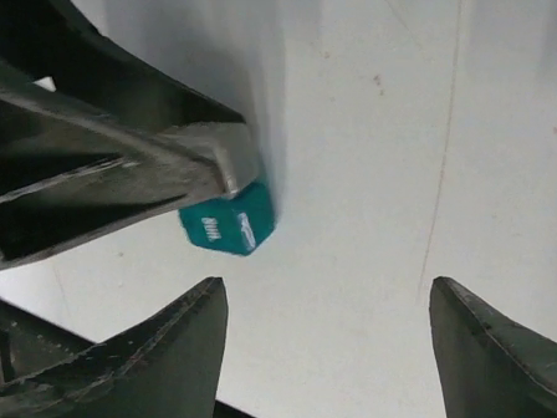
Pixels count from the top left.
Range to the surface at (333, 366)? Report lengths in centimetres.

roughly 25.6 centimetres

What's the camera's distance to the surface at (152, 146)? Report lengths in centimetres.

roughly 18.7 centimetres

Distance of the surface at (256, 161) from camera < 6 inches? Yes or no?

no

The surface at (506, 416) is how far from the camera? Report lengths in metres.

roughly 0.081 metres

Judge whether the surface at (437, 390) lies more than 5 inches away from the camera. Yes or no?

yes

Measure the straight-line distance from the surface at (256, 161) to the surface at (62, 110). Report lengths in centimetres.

roughly 8.9 centimetres

